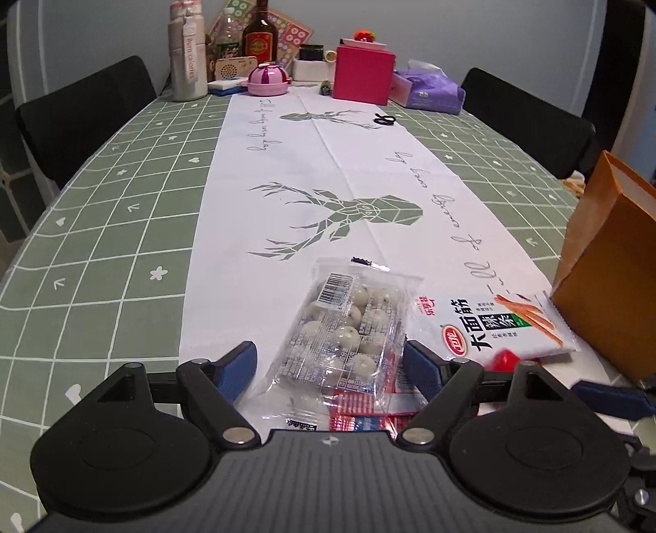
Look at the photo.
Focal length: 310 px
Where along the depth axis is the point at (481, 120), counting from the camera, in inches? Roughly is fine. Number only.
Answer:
25
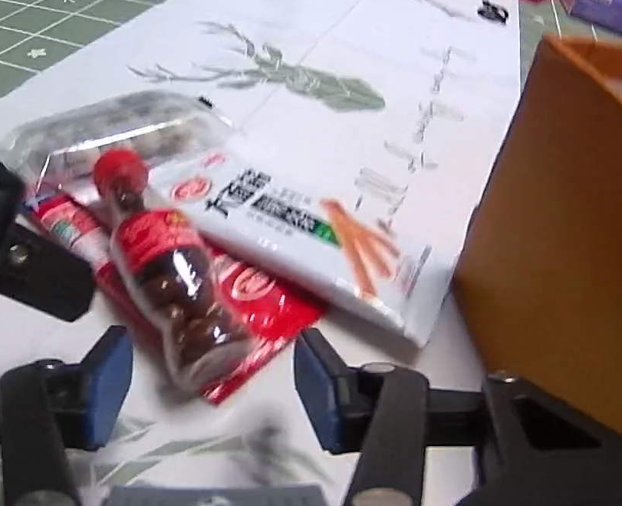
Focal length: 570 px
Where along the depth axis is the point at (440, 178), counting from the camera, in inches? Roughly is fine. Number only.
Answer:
12
